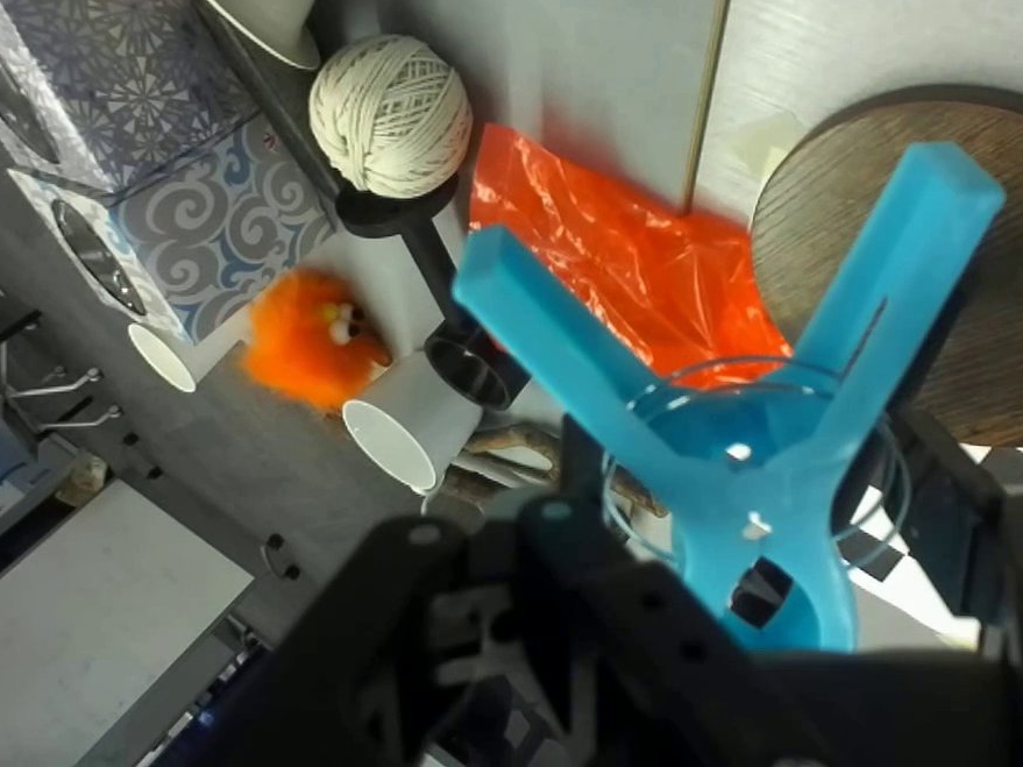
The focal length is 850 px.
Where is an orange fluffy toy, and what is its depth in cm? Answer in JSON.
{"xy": [310, 338], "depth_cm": 65.2}
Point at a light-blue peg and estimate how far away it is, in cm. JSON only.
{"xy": [752, 489], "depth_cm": 16.3}
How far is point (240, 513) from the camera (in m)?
5.118
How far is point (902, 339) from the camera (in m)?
0.156
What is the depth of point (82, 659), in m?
4.716
